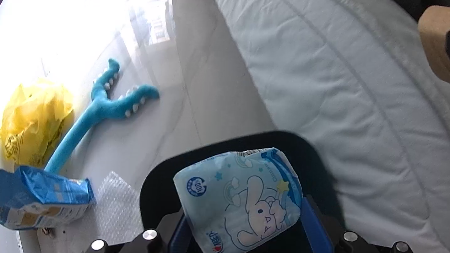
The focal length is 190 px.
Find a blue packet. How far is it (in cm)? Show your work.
Location: (239, 200)
Endpoints: (222, 153), (262, 244)
Apparent size = √((262 - 222)² + (244 - 153)²) = 99 px
Physical size ≈ 6.0 cm
Distance = focal length × physical size / apparent size = 190 × 6.0 / 99 = 11.5 cm
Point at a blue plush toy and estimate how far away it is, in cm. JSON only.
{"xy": [101, 107], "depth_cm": 44.1}
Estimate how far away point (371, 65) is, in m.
0.149
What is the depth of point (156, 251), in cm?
6.8
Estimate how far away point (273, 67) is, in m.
0.286
